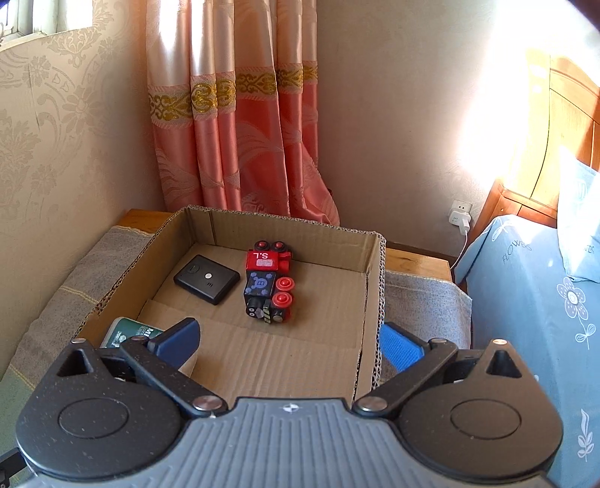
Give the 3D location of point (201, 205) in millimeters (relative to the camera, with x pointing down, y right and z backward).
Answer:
(-105, -181, -543)

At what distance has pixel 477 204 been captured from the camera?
93.8cm

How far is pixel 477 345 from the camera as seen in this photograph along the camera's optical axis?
669 mm

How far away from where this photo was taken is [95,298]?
30.7 centimetres

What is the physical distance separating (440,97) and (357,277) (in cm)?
80.6

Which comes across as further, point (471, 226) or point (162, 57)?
point (471, 226)

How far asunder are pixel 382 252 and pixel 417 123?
2.555ft

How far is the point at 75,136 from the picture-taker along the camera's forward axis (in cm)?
30.2

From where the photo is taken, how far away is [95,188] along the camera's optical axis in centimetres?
37.6

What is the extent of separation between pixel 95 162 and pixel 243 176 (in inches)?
15.18

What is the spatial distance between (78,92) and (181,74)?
173 millimetres

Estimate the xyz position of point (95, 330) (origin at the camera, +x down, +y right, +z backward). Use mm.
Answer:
(70, -184, -211)

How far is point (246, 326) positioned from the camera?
0.939 ft

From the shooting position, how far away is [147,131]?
1.507 ft

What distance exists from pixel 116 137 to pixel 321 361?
0.48 metres

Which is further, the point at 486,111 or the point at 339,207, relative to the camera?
the point at 339,207

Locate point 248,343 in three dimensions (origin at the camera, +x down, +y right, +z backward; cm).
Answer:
(8.8, -4.2, -27.1)

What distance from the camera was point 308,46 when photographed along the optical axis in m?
0.63

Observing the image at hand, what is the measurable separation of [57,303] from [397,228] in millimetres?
1142

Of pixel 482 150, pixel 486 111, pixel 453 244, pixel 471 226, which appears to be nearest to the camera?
pixel 486 111

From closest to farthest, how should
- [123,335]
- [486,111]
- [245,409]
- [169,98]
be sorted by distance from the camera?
[245,409] → [123,335] → [169,98] → [486,111]

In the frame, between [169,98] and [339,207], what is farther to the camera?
[339,207]

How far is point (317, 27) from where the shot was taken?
2.204 ft
